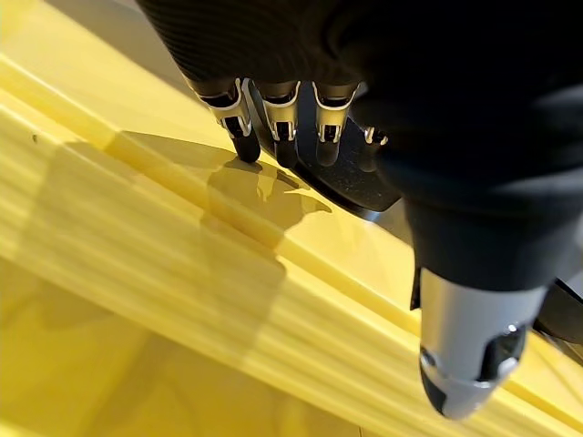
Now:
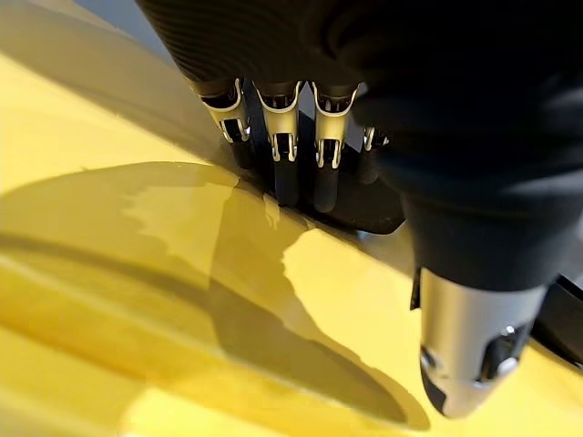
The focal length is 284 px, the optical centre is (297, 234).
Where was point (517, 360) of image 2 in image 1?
on the gripper
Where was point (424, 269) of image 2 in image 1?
on the gripper
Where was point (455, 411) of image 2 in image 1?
on the gripper
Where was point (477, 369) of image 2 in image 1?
on the gripper
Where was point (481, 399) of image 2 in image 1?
on the gripper
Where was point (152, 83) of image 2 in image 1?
hidden
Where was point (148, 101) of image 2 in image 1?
hidden
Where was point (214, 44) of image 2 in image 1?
on the gripper
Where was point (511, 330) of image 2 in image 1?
on the gripper
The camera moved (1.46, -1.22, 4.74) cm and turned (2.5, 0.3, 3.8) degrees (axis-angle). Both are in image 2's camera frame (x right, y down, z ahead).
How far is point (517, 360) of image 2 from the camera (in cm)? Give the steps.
Same point in image 1: it moves with the camera, so can't triangulate
Depth ≈ 6.6 cm
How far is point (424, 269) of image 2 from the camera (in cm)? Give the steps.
Same point in image 1: it moves with the camera, so can't triangulate
Depth ≈ 6.8 cm
